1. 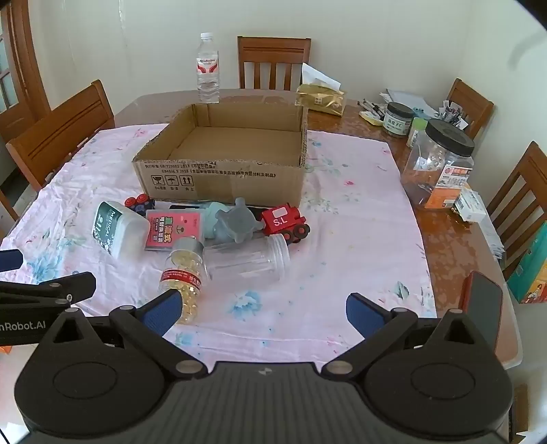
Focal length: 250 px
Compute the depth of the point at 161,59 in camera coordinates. Its depth is about 45.6 inches.
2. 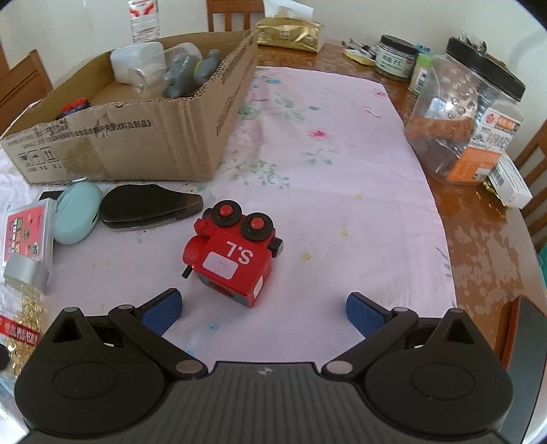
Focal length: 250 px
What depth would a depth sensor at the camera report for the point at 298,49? Maybe 15.9 inches.
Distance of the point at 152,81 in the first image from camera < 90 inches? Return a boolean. True
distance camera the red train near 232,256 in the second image I'd estimate 5.3 inches.
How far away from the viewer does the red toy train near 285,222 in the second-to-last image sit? The red toy train near 285,222 in the second-to-last image sits about 12.3 inches away.
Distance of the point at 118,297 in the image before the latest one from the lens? Somewhere near 10.7 inches.
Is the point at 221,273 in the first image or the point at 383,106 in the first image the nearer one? The point at 221,273 in the first image is closest.
